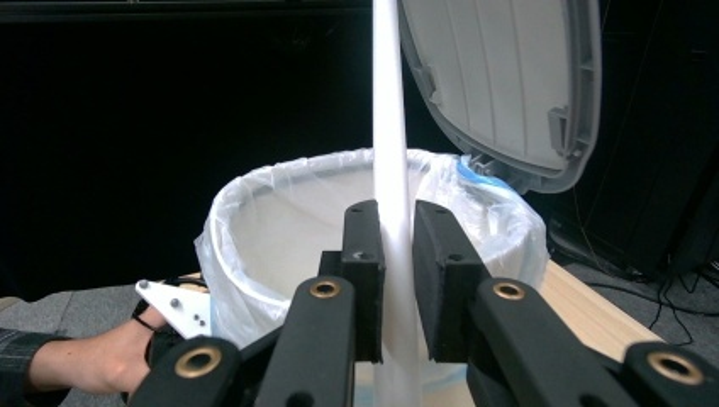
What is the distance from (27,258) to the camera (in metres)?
1.09

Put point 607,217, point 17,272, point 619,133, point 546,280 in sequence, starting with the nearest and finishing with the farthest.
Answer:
point 546,280 < point 17,272 < point 619,133 < point 607,217

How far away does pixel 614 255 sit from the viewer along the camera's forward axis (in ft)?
5.00

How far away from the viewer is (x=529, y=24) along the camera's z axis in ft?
0.62

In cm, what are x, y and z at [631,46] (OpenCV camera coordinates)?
(89.1, -51.2, 119.4)

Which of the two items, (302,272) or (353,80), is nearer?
(302,272)

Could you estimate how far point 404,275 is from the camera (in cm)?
9.1

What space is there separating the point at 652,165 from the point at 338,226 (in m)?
1.40

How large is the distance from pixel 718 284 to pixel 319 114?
172.1 cm

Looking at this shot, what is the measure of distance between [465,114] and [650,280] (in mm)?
1628

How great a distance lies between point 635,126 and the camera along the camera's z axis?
127.5 centimetres

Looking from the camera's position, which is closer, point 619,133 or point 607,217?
point 619,133

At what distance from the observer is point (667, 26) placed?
3.632ft

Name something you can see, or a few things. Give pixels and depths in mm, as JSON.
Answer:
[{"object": "tube", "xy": [389, 102], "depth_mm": 139}, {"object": "liner", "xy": [280, 211], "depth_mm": 325}]

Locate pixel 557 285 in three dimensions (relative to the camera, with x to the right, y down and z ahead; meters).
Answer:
(0.286, 0.119, 0.529)

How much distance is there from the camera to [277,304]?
17.5 cm

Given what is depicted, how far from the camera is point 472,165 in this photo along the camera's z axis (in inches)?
11.56

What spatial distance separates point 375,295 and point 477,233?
0.727ft
